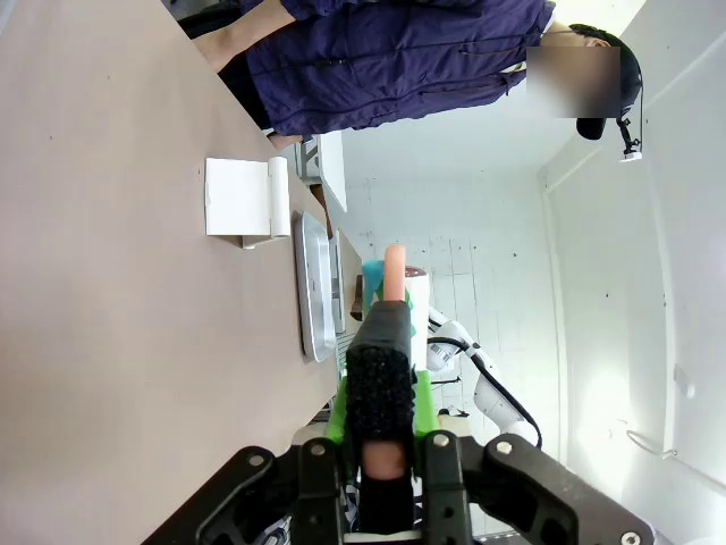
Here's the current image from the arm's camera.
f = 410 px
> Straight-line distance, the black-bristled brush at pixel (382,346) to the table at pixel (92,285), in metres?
0.269 metres
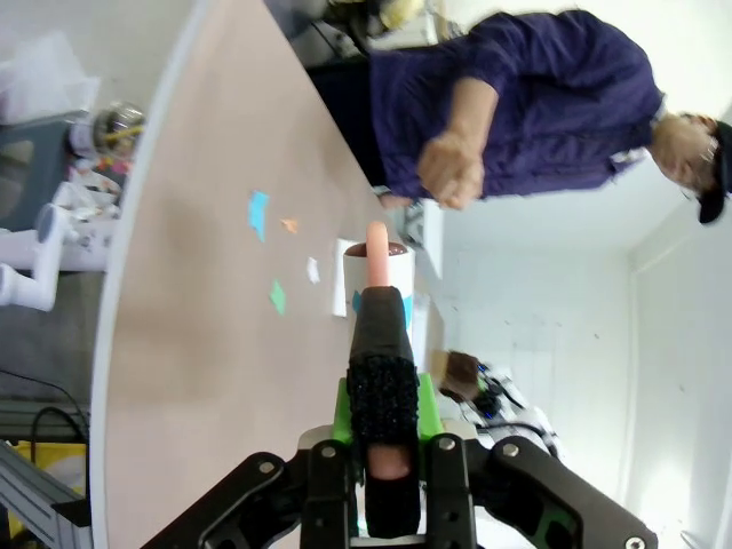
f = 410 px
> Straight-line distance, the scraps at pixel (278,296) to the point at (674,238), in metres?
3.221 metres
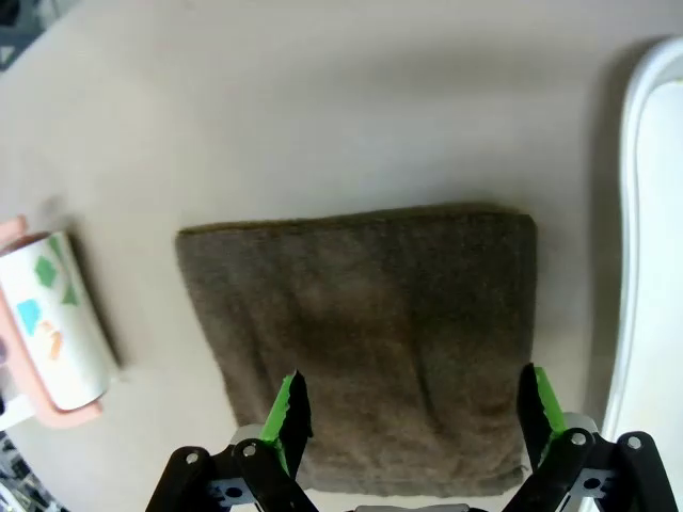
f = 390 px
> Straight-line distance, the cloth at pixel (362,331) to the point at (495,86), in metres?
0.112 metres
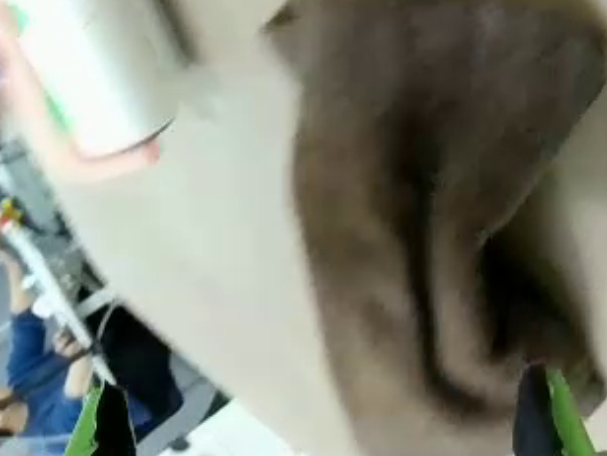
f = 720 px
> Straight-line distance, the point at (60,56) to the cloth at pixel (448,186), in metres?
0.144 metres
